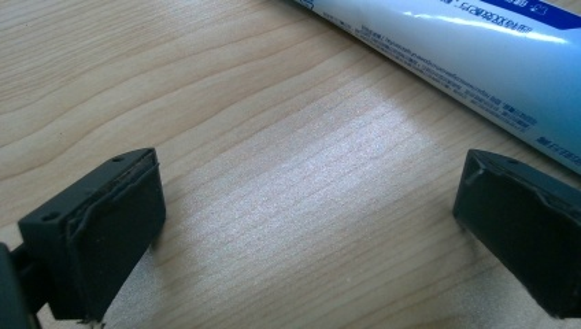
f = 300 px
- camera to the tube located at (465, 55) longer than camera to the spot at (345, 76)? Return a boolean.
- False
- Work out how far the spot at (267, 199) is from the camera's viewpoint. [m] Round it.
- Estimated at 0.10 metres.
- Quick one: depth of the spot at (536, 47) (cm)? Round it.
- 9 centimetres or so.
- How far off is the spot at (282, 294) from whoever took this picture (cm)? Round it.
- Around 9 centimetres.
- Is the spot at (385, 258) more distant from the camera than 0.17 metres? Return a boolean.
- False
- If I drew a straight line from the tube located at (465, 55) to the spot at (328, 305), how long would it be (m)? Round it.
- Straight line: 0.09 metres.
